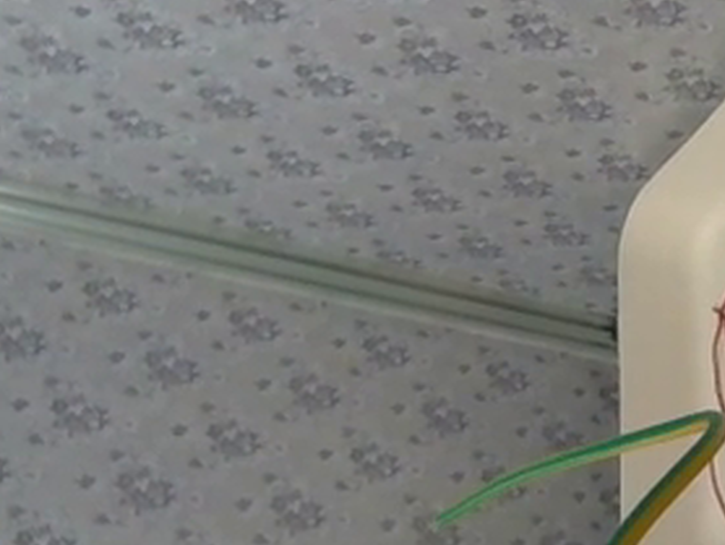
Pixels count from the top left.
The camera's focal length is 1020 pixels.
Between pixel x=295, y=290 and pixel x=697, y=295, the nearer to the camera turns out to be pixel x=697, y=295.
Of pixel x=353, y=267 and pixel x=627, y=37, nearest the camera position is pixel x=627, y=37.
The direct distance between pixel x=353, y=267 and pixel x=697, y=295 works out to thirty-five centimetres.
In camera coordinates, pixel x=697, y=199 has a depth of eighty-three centimetres.
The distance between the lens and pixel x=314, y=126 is eighty-six centimetres.
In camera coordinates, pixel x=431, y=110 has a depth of eighty-two centimetres.
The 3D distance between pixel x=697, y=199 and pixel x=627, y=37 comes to seventeen centimetres.
